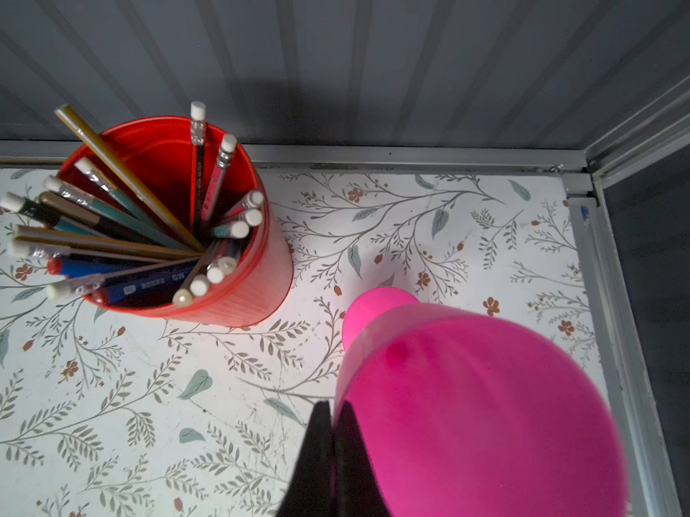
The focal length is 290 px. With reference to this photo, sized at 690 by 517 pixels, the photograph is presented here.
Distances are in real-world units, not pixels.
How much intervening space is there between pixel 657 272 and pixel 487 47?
29.4 cm

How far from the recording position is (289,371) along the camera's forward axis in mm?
272

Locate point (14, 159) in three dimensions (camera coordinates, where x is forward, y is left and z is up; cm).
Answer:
(31.4, 37.8, 10.7)

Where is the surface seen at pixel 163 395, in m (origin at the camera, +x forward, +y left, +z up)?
(0.261, 0.166, -0.117)

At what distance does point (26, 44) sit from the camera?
220 mm

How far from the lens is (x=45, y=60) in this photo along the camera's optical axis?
23.5cm

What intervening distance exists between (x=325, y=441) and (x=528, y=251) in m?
0.31

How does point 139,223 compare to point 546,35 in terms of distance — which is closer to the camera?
point 139,223

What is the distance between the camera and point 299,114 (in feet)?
0.99

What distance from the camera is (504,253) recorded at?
0.31 m

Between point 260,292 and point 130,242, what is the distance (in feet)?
0.26

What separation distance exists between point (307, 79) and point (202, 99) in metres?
0.11

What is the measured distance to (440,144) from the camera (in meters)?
0.36

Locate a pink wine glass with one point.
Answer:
(472,402)

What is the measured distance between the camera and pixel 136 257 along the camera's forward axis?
0.16 metres

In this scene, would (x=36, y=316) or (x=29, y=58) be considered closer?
(x=29, y=58)

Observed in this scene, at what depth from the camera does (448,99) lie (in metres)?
0.29

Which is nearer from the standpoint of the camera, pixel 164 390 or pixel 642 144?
pixel 164 390
